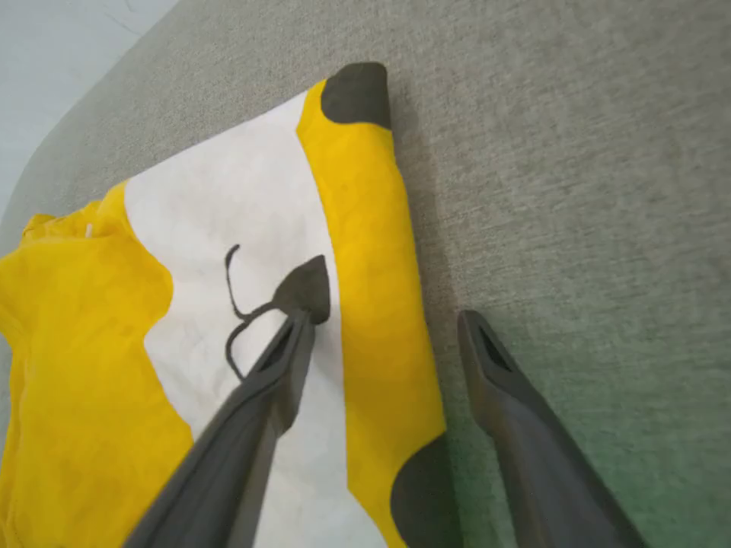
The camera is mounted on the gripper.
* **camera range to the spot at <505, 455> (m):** 0.071
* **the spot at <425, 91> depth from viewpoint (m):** 0.129
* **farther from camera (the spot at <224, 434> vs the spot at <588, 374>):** spot at <588, 374>
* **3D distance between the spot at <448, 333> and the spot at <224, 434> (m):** 0.066
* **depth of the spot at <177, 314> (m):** 0.155
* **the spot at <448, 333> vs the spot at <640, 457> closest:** spot at <640, 457>
